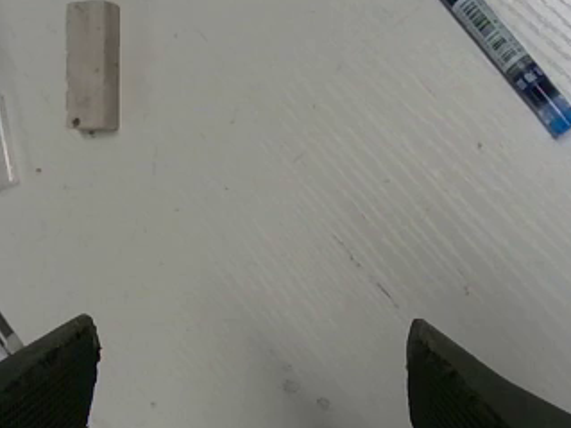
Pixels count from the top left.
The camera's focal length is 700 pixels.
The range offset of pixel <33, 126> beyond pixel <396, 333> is 6.8 cm.
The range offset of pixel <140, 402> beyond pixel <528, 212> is 6.6 cm.
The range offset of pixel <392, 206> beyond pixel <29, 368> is 15.2 cm.
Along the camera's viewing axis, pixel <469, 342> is 25.2 cm out.
